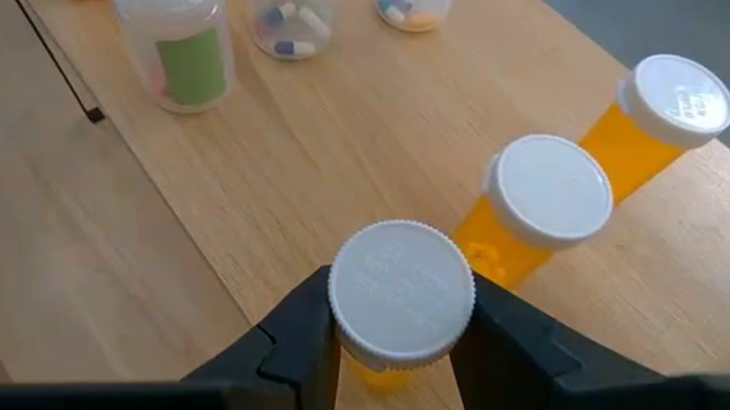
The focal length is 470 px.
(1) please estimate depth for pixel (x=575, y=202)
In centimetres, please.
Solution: Approximately 9.8 cm.
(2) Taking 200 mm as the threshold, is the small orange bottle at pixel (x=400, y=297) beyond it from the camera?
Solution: no
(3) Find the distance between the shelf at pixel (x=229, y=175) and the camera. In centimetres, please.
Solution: Roughly 16.2 cm from the viewpoint.
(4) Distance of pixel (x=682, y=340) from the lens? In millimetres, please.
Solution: It's roughly 155 mm from the lens.
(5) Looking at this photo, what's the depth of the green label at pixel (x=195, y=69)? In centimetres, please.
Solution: Somewhere near 15.6 cm.
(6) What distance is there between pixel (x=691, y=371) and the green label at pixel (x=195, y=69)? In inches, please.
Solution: Estimated: 7.5 in.
